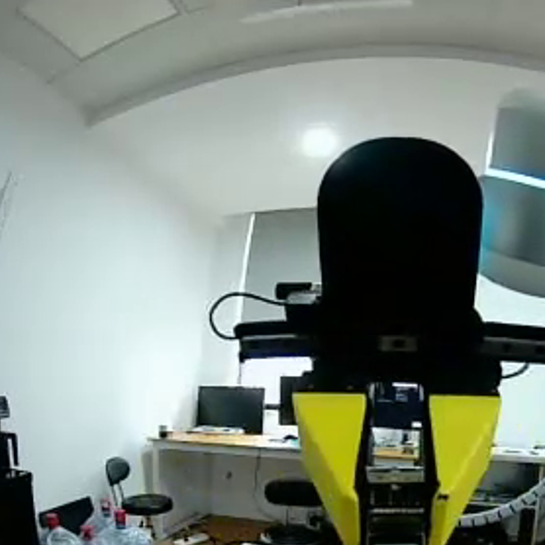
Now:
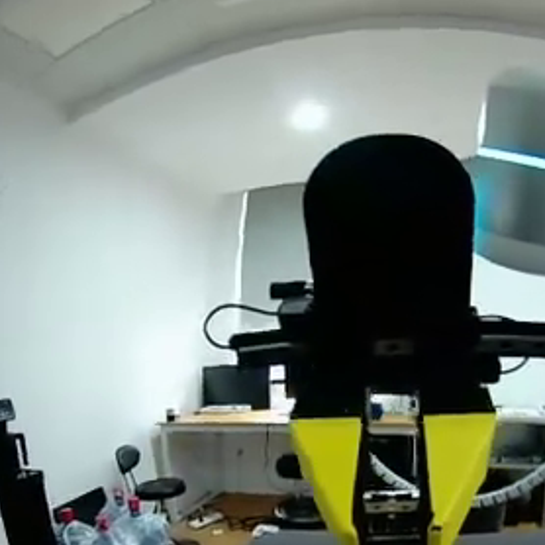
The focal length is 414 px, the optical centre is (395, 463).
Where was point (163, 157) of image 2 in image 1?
[177, 172]
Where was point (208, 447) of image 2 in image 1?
[198, 467]
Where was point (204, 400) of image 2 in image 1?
[198, 420]
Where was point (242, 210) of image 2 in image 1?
[248, 231]
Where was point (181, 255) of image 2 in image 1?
[186, 273]
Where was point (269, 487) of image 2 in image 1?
[256, 512]
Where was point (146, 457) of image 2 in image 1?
[135, 472]
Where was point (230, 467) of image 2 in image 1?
[218, 489]
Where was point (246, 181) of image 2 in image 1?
[252, 203]
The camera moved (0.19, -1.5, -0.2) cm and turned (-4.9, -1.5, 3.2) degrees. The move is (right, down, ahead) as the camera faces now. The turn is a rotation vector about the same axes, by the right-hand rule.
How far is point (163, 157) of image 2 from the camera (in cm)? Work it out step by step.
Match in image 1: (177, 172)
Lens distortion: too large to triangulate
Depth by eye: about 189.0 cm
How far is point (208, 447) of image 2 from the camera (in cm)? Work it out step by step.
Match in image 1: (198, 467)
Lens distortion: too large to triangulate
Depth by eye: about 312.0 cm
